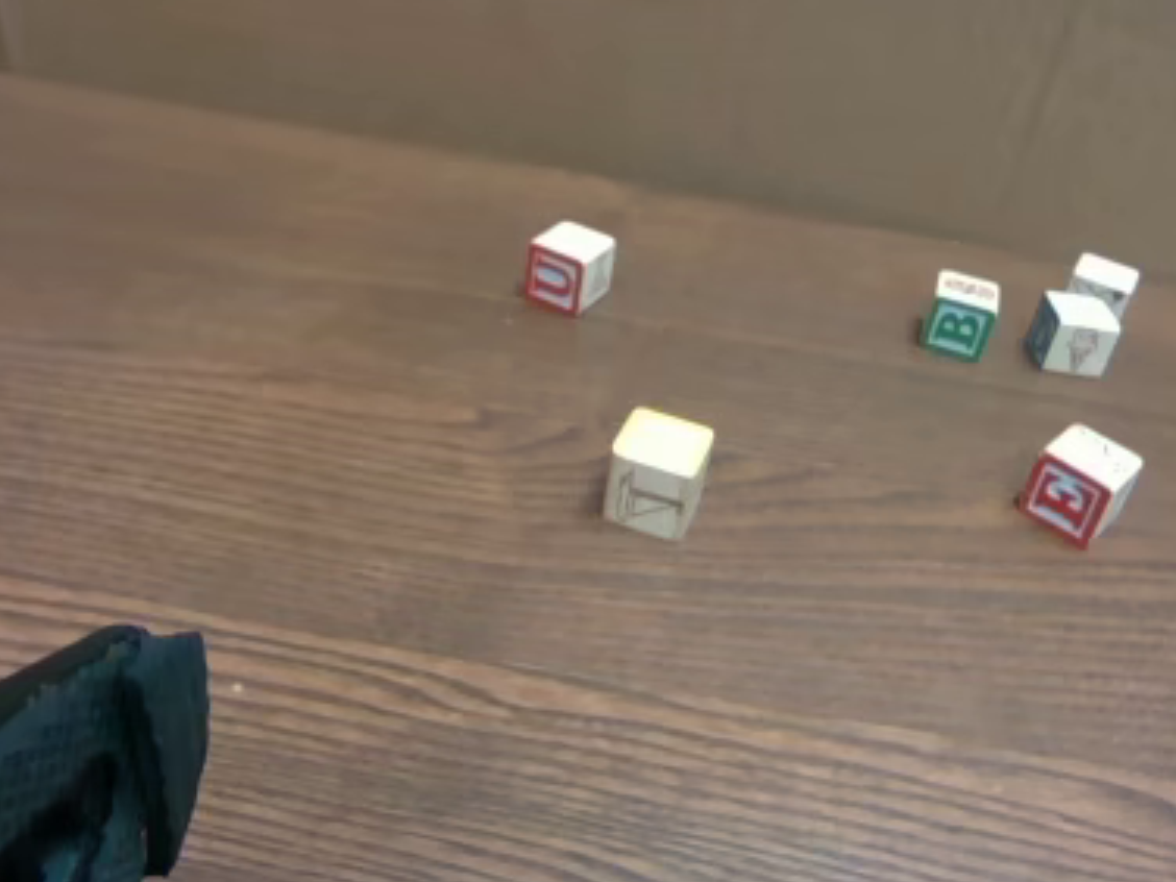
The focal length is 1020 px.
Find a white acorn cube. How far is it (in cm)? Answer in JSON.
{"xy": [658, 445], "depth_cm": 35.0}
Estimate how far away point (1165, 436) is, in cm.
46.7
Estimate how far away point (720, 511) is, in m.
0.373
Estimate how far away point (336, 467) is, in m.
0.361
